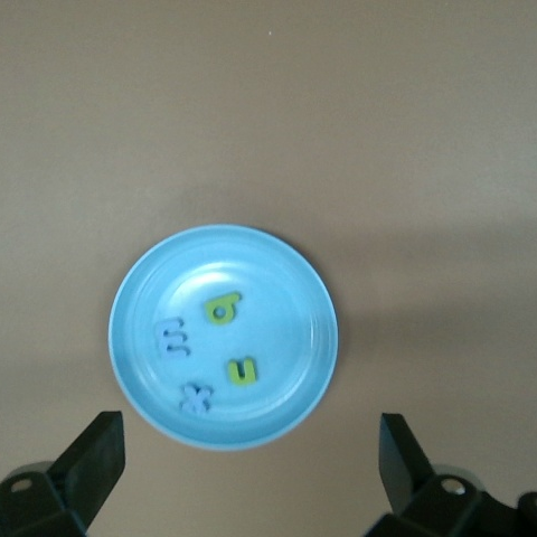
Q: How far off is the blue plate from whoever took this picture?
1: 48.9 in
2: 15.6 in
3: 8.9 in
4: 27.6 in
A: 2
Q: Can I get the width of the blue plate?
1: 11.1 in
2: 22.6 in
3: 15.9 in
4: 7.8 in
A: 4
